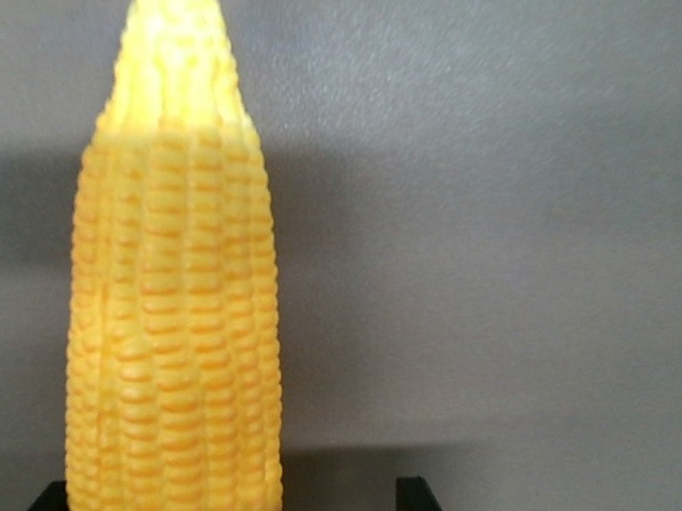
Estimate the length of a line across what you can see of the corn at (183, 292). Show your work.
True size ≈ 4.3 cm
Edges: (71, 292), (277, 292)
Size in the image = 277 - 71 = 206 px
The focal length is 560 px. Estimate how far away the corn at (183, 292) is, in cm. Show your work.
Distance from the camera = focal length · true size / size in the image = 560 · 4.3 / 206 = 11.7 cm
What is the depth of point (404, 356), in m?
0.15
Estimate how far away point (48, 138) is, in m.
0.13
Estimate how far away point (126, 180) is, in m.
0.11
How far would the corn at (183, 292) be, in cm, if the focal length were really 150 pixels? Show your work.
Distance from the camera = focal length · true size / size in the image = 150 · 4.3 / 206 = 3.1 cm
